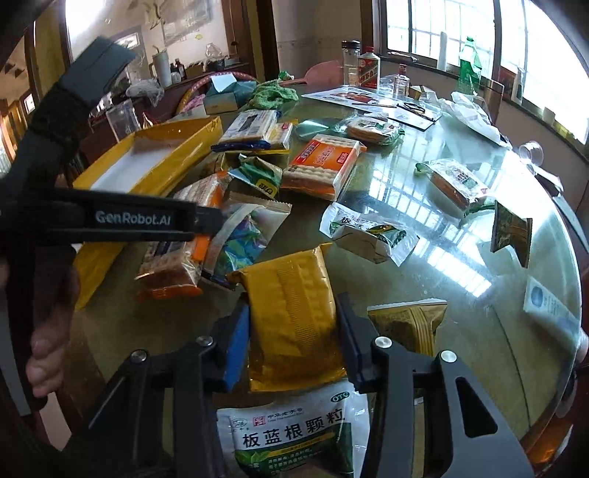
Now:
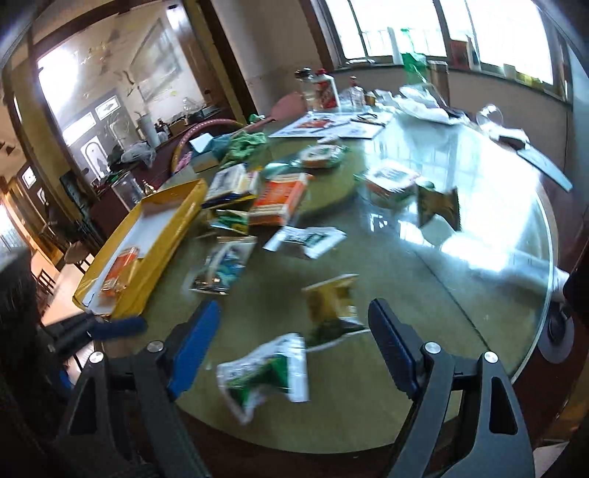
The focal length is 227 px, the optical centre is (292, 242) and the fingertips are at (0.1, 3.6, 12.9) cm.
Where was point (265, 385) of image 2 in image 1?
[309, 464]
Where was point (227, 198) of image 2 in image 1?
[252, 145]
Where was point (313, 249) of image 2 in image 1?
[393, 249]
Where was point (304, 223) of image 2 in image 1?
[351, 205]
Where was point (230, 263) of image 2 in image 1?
[247, 240]
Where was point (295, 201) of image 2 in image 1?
[346, 173]
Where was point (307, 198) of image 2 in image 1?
[353, 174]
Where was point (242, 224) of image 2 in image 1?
[271, 183]
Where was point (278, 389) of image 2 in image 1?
[327, 471]
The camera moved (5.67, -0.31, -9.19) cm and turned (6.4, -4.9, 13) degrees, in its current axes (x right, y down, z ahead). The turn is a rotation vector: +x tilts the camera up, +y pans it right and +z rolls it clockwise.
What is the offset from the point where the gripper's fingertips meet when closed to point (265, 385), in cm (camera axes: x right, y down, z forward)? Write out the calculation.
Same point in image 1: (309, 464)
Lens distortion: too large to triangulate
Depth ≈ 14.6 cm
Right of the camera ≈ -2.0 cm
Down from the camera ≈ 10.9 cm
From the fingertips = (right, down, depth) − fingertips = (-2.0, 10.9, 14.6) − (0.1, 3.6, 12.9) = (-2.1, 7.3, 1.7) cm
Is that point where the fingertips would close? no
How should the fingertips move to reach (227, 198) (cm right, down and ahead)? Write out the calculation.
Same point in image 1: (252, 145)
Lens distortion: small
Without the rotation = (252, 145) rotated by (-6.4, 4.9, -13) degrees = (256, 183)
Disparity in x = 256 − 227 = 29 px
Pixels from centre = 256 − 292 = -36 px
Depth = (focal length × move right − pixels from centre × move ahead) ÷ disparity = (227 × 5.67 − (-36) × (-9.19)) ÷ 29 = (1287.09 − 330.84) ÷ 29 = 956.25 ÷ 29 = 33.0 cm
Right of the camera ≈ -9.8 cm
Down from the camera ≈ -6.6 cm
From the fingertips = (right, down, depth) − fingertips = (-9.8, -6.6, 33.0) − (0.1, 3.6, 12.9) = (-9.9, -10.2, 20.1) cm
Is that point where the fingertips would close? no
